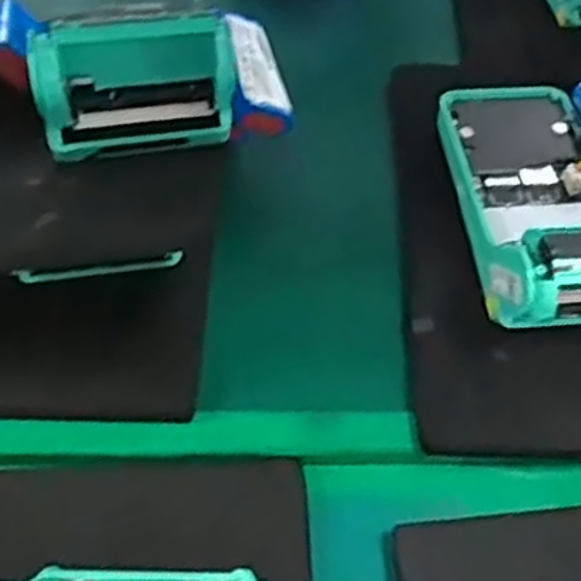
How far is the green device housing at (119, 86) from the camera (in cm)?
34.4
